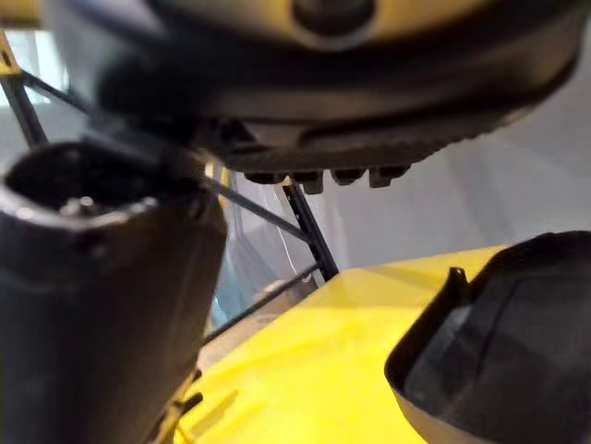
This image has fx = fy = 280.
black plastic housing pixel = <503, 356>
